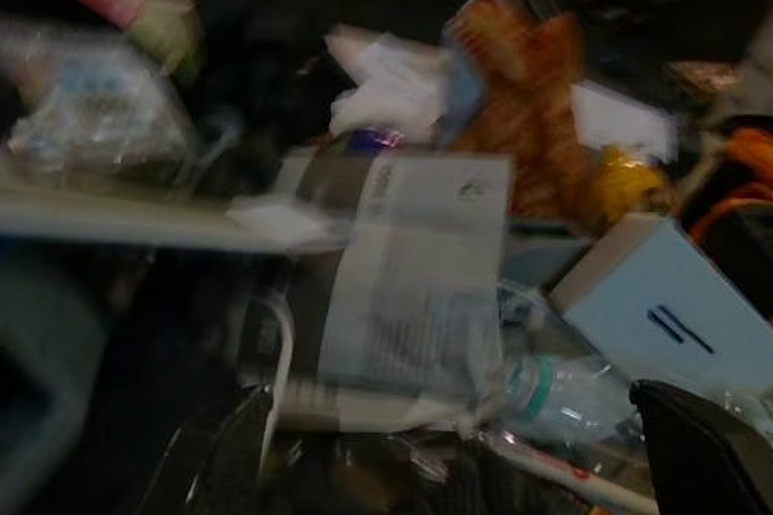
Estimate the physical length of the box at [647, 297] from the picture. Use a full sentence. Physically, the box at [647, 297] is about 9.1 cm in length.
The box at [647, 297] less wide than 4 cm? no
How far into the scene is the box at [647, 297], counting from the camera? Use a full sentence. Seen from the camera, the box at [647, 297] lies at a depth of 28.5 cm.
